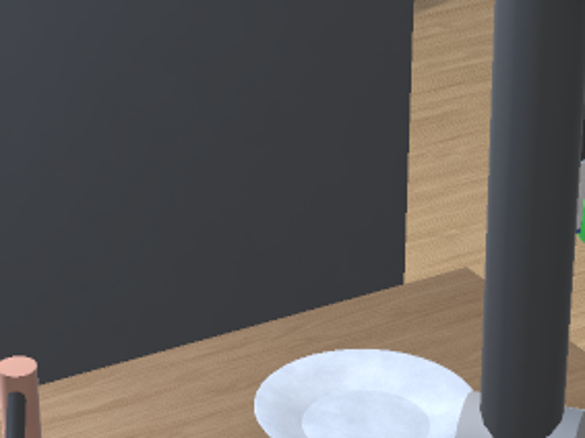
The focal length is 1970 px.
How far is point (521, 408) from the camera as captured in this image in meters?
1.553

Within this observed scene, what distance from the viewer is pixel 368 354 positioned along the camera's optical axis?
195.2cm

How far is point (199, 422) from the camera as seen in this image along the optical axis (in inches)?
73.98

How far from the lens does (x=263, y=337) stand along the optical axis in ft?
6.640

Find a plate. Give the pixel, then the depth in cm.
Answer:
[362,408], 189.7 cm

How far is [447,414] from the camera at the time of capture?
1876 mm

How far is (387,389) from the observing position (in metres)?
1.925

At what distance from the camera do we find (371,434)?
185.5 cm

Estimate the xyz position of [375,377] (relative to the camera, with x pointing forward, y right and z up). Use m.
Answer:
(1.937, 0.080, -0.154)

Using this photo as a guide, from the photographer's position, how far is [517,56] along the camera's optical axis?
1401mm
